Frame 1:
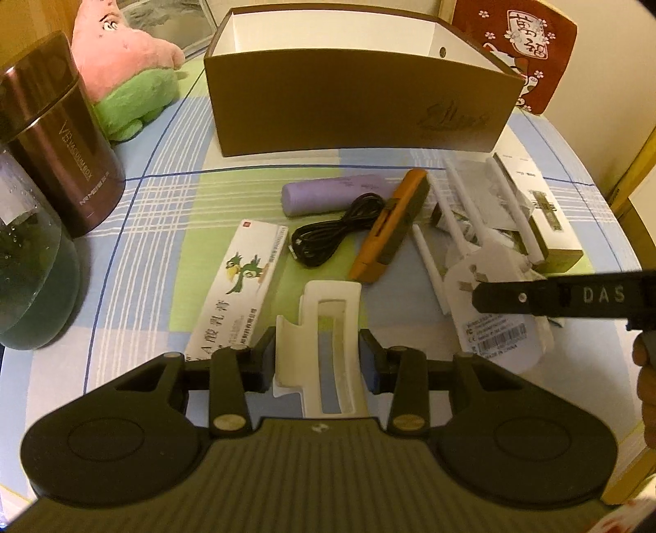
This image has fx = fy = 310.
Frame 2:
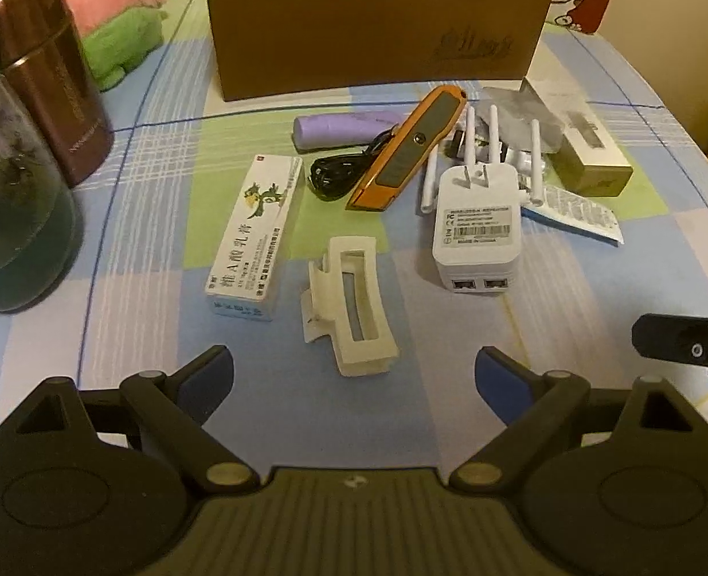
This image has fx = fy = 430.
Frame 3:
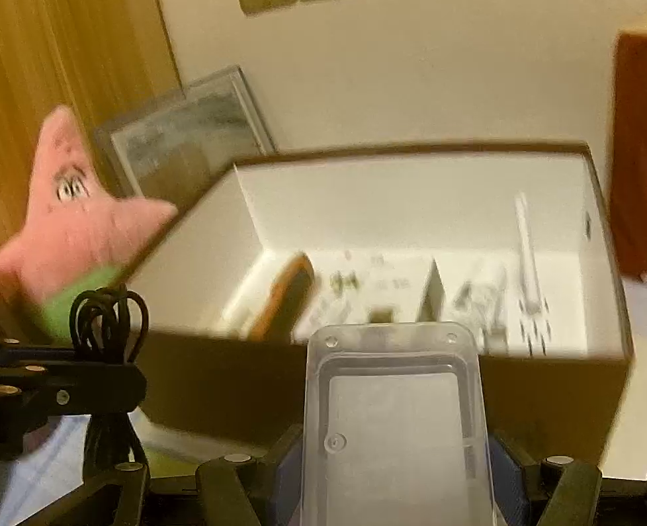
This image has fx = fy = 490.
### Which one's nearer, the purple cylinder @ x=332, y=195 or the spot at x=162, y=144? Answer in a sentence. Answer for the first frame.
Comparing how far the purple cylinder @ x=332, y=195 and the spot at x=162, y=144 are from the camera, the nearer is the purple cylinder @ x=332, y=195.

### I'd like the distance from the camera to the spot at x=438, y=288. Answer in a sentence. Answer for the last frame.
The camera is separated from the spot at x=438, y=288 by 39.0 cm.

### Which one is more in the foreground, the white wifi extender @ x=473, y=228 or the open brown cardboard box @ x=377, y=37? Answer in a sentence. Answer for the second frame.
Of the white wifi extender @ x=473, y=228 and the open brown cardboard box @ x=377, y=37, nearest the camera position is the white wifi extender.

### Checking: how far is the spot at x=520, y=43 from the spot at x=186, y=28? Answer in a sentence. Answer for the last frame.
As the crow flies, the spot at x=520, y=43 to the spot at x=186, y=28 is 45.7 cm.

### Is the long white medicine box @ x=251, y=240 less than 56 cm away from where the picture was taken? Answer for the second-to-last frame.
Yes.

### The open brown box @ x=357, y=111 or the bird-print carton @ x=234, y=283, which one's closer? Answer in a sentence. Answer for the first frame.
From the camera's viewpoint, the closer of the bird-print carton @ x=234, y=283 and the open brown box @ x=357, y=111 is the bird-print carton.

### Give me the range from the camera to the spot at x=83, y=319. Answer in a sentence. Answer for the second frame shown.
The range from the camera to the spot at x=83, y=319 is 25.2 cm.

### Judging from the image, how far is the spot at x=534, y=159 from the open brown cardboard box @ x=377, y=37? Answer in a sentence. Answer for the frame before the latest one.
Between the spot at x=534, y=159 and the open brown cardboard box @ x=377, y=37, the distance is 18.1 cm.

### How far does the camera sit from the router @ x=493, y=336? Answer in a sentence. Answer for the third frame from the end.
The distance between the lens and the router @ x=493, y=336 is 16.5 cm.

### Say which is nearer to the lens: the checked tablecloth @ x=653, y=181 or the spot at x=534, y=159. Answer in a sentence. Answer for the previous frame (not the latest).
Of the two, the checked tablecloth @ x=653, y=181 and the spot at x=534, y=159, the one nearest the camera is the spot at x=534, y=159.

